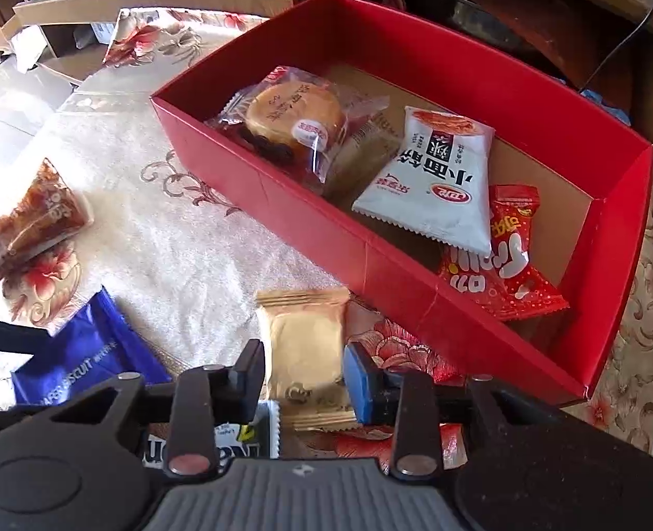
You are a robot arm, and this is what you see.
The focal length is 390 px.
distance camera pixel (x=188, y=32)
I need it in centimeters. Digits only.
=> 36.6
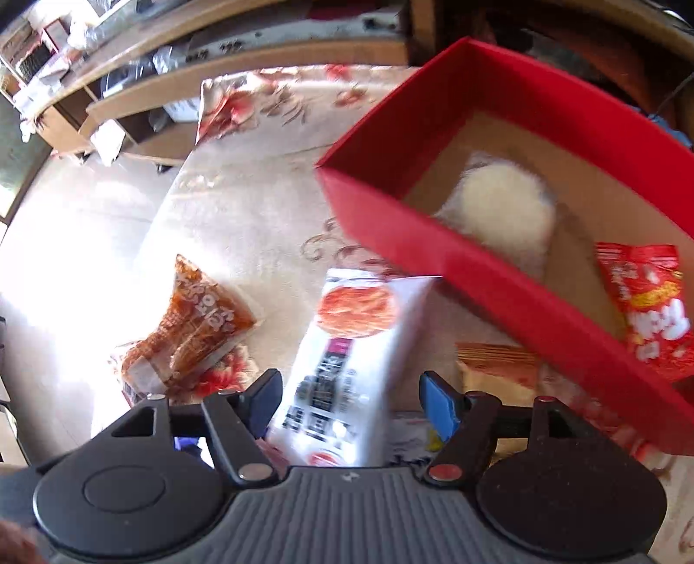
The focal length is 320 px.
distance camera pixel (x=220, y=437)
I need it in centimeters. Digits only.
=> 6.6
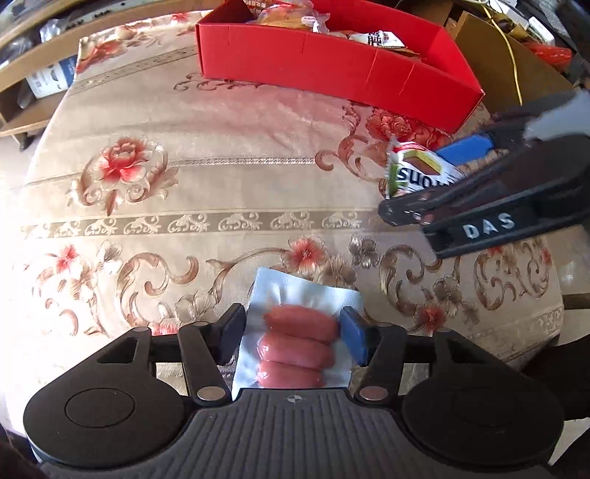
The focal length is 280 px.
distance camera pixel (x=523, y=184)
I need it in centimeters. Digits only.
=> 7.0
